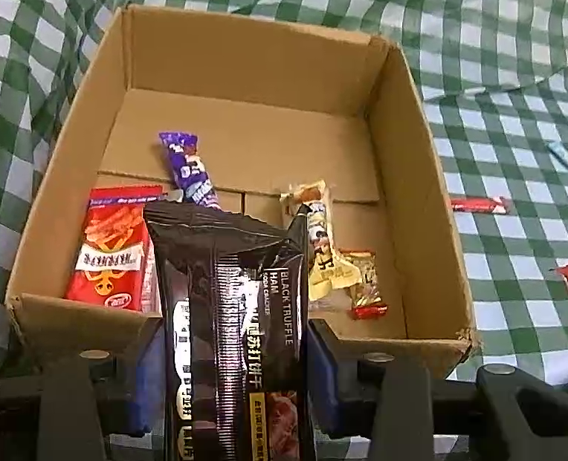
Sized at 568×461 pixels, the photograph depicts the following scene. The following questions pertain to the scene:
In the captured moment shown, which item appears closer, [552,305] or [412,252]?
[412,252]

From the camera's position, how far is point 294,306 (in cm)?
14.3

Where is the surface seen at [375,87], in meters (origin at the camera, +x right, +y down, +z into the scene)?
(0.096, -0.148, 0.559)

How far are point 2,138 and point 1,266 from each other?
0.10 meters

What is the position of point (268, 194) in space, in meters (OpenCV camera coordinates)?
(-0.014, -0.033, 0.501)

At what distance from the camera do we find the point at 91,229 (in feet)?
1.39

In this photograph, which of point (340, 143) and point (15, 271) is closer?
point (15, 271)

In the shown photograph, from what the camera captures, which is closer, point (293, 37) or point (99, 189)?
point (99, 189)

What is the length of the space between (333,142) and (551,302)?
27.3 cm

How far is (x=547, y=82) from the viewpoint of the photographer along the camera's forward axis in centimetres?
74.5

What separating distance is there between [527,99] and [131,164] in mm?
553

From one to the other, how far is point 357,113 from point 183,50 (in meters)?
0.20

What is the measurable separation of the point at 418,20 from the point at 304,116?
0.877 feet

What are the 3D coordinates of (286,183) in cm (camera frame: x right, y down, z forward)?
(0.2, -4.3, 51.3)

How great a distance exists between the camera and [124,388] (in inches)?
3.67

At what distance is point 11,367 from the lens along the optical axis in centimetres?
36.7

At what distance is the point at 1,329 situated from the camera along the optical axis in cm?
35.4

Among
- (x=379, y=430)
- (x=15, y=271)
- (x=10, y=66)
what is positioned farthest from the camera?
(x=10, y=66)

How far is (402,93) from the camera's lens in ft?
1.62

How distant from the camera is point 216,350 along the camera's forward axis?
5.39 inches

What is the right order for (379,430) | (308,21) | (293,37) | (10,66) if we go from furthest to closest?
(308,21)
(293,37)
(10,66)
(379,430)

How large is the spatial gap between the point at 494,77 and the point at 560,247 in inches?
11.29

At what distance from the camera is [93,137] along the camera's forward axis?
450 mm
